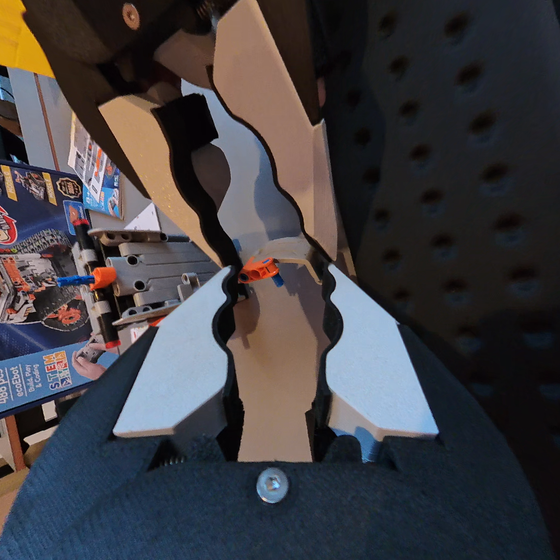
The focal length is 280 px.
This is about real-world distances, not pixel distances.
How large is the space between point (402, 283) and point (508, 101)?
83 millimetres

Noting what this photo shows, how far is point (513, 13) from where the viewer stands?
0.358ft

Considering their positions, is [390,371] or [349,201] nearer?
[390,371]

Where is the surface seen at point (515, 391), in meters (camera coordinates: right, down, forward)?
(0.102, 0.049, 0.116)

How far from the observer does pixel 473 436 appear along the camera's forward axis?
0.194 ft

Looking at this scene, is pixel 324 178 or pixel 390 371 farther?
pixel 324 178

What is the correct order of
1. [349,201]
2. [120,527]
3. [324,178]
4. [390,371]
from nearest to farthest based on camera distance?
[120,527], [390,371], [324,178], [349,201]

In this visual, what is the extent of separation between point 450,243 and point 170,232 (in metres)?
0.270

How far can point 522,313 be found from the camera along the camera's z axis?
0.372 feet

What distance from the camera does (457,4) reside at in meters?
0.119

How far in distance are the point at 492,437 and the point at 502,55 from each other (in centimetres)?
13.9

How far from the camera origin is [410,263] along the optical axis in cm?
13.9

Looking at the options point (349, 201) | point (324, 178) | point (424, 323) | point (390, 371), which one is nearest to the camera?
point (390, 371)

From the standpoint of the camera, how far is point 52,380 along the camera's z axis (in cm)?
36.1

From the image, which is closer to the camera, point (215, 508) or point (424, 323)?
point (215, 508)

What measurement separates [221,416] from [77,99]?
137 millimetres

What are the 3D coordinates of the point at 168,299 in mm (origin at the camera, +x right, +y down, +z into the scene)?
(-71, 13, 177)

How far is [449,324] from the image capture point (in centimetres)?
13.0

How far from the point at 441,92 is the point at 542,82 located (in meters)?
0.034

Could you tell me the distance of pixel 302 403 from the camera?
216mm

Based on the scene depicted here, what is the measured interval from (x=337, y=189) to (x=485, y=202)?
0.239 ft

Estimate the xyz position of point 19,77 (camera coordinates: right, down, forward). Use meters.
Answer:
(-0.531, -0.409, 0.590)

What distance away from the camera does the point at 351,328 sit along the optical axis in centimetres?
9.1
